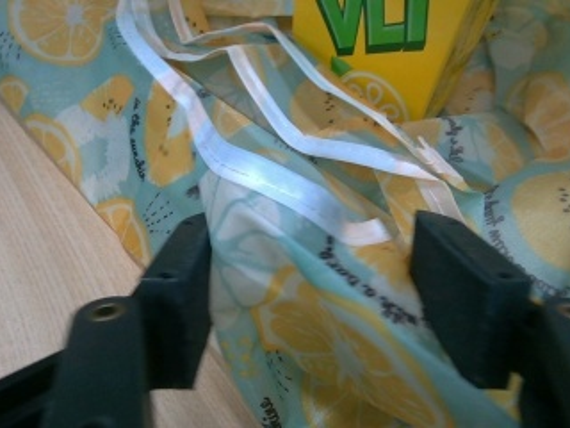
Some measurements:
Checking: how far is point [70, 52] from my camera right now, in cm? 16 centimetres or so.
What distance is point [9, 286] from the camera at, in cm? Its depth is about 14 centimetres.
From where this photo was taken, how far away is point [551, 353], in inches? 2 inches, roughly.
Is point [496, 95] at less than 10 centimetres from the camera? No.
